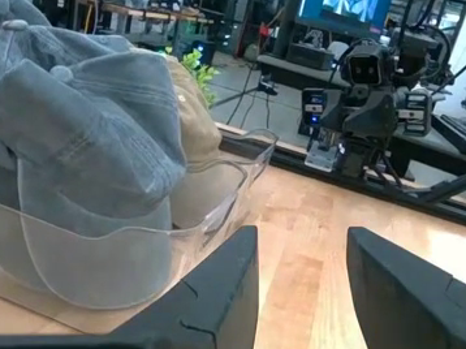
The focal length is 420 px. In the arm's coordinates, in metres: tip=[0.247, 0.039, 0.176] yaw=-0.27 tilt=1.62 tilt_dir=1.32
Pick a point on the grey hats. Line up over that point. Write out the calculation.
Grey hats: pixel (21, 97)
Going straight down, the gripper lands: below the picture
Gap right in the picture ≈ -0.146 m
Gap up in the picture ≈ 0.140 m
Picture right, in the arm's axes = (cos(yaw), sin(yaw)) = (cos(-0.27), sin(-0.27)) = (0.964, -0.267)
Picture up, in the arm's axes = (-sin(yaw), cos(yaw)) = (0.267, 0.964)
Move = gap right × picture right + gap up × picture up = -0.146 × (0.964, -0.267) + 0.140 × (0.267, 0.964) = (-0.103, 0.174) m
New position = tip + move = (0.247, 0.039) + (-0.103, 0.174) = (0.144, 0.213) m
Distance to move = √((-0.103)² + 0.174²) = 0.202 m
Lined up to begin with (within 0.02 m)? 0.202 ≥ 0.02, so no
